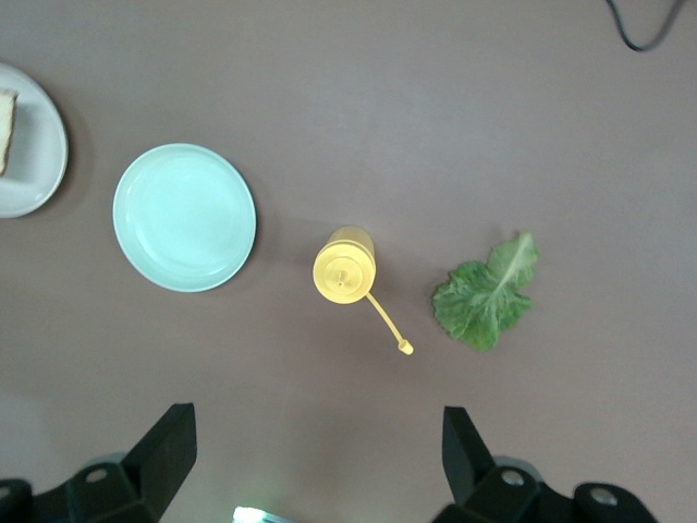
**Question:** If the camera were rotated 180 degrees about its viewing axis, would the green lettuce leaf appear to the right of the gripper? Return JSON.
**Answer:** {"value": "no"}

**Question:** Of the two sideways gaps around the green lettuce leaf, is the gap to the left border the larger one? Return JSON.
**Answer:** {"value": "yes"}

